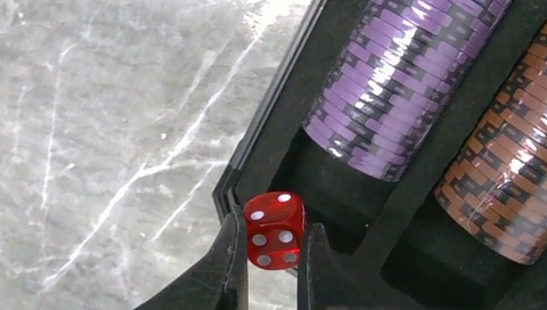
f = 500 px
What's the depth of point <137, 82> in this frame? 255 millimeters.
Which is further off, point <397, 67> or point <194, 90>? Point <194, 90>.
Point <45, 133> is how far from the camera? 280 millimeters.
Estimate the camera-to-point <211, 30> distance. 237 millimeters.
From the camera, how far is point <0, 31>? 276 millimeters.
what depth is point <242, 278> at 94 millimeters.
